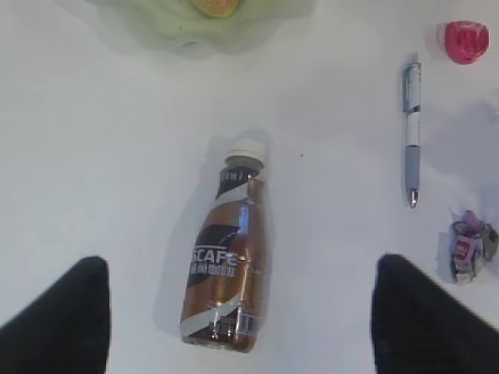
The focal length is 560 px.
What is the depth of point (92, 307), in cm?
10.6
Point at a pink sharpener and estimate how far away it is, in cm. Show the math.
Pixel: (466, 38)
Opposite edges: (466, 21), (466, 63)
Size in pixels = 63 - 21 = 42 px
Actual size: about 4.0 cm
Distance = focal length * actual size / size in pixels = 560 * 4.0 / 42 = 53.3 cm
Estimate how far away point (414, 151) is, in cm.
50.0
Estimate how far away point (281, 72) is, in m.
0.523
